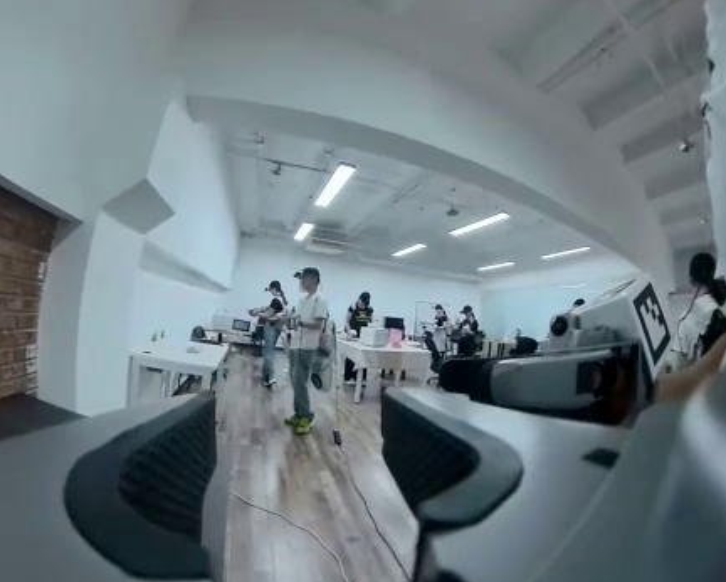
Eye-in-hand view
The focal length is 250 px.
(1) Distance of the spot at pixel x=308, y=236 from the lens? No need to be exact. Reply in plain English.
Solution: The camera sees the spot at pixel x=308, y=236 at a depth of 14 ft.
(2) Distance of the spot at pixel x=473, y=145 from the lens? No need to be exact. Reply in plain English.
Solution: The camera sees the spot at pixel x=473, y=145 at a depth of 5 ft.
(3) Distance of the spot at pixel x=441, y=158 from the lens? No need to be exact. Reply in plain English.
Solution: The camera sees the spot at pixel x=441, y=158 at a depth of 5 ft.
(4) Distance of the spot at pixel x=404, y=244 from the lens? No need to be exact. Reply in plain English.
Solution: The camera sees the spot at pixel x=404, y=244 at a depth of 16 ft.
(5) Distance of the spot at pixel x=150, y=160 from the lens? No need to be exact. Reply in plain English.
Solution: The camera sees the spot at pixel x=150, y=160 at a depth of 2 ft.
